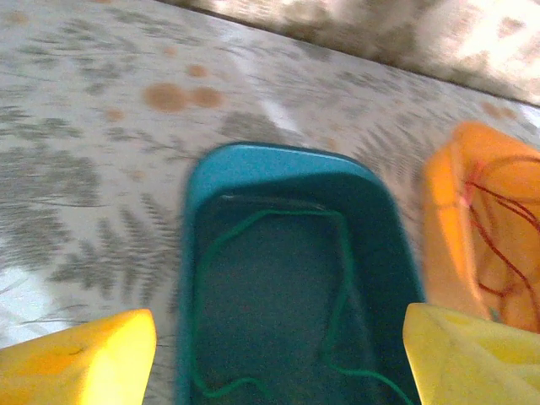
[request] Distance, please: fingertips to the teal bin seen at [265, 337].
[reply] Approximately 15.7 cm.
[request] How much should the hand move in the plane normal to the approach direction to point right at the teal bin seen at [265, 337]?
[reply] It's 0.8 cm to the left and 11.9 cm down in the gripper's frame.
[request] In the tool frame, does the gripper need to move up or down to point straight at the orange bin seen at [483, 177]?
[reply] It's down in the gripper's frame.
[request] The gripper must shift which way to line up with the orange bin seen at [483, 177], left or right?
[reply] I'd say right.
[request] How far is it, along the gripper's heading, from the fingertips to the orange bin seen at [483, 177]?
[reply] 30.6 cm in the pointing direction.
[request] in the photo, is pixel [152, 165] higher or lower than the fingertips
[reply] Pixel [152, 165] is higher in the photo.
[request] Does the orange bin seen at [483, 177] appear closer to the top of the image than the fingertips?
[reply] Yes.
